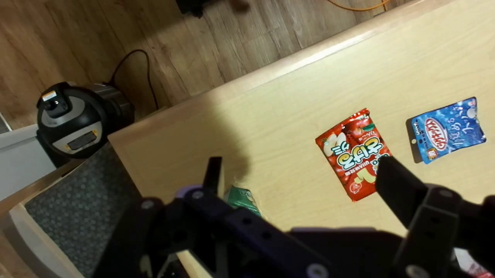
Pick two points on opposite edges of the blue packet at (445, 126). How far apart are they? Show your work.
Actual size ≈ 8.0 cm
Edge pixels: (439, 108), (455, 150)
Apparent size = sqrt((455 - 439)^2 + (150 - 108)^2) = 45 px
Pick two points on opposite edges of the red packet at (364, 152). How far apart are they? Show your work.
Actual size ≈ 9.5 cm
Edge pixels: (334, 171), (383, 141)
Apparent size = sqrt((383 - 334)^2 + (171 - 141)^2) = 57 px
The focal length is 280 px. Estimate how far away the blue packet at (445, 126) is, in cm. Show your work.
Distance = focal length * actual size / apparent size = 280 * 8.0 / 45 = 49.8 cm
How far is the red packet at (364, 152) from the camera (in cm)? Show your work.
Distance = focal length * actual size / apparent size = 280 * 9.5 / 57 = 46.7 cm
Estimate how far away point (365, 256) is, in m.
0.085
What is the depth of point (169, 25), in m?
1.146
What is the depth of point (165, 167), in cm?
51.0
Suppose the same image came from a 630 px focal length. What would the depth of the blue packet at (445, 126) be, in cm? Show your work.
Distance = focal length * actual size / apparent size = 630 * 8.0 / 45 = 112.0 cm
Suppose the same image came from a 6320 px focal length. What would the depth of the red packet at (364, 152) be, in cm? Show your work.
Distance = focal length * actual size / apparent size = 6320 * 9.5 / 57 = 1053.3 cm
